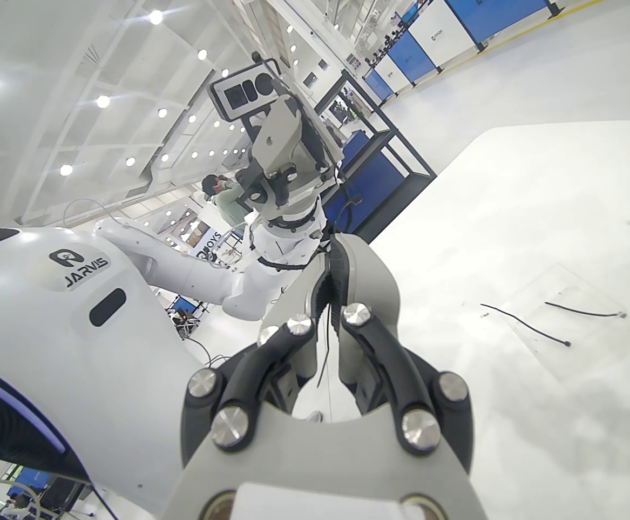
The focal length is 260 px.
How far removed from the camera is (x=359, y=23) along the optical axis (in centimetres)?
524.9

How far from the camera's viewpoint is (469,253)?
1.529 ft

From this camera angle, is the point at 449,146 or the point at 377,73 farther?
the point at 377,73

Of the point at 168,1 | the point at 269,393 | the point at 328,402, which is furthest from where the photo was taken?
the point at 168,1

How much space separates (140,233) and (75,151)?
5.121 m

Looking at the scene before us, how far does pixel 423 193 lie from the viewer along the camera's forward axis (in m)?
0.750

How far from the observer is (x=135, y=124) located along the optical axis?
458.9cm

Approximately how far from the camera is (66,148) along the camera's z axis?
3.666m

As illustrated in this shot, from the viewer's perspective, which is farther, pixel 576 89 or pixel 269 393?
pixel 576 89

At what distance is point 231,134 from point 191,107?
3.216ft

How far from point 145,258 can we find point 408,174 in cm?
148.8

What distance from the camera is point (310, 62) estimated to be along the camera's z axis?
568.4cm

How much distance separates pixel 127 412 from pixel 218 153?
6.644 meters

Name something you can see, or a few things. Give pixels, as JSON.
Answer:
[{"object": "clear plastic sheet", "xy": [572, 351]}, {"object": "spare black tie", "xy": [523, 325]}]

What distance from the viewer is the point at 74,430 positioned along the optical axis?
0.854ft

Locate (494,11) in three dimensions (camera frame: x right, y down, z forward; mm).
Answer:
(2129, -2938, 2728)

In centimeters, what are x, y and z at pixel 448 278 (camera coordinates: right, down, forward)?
(24.2, 3.4, 46.8)

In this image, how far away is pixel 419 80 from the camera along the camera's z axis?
462.9 centimetres
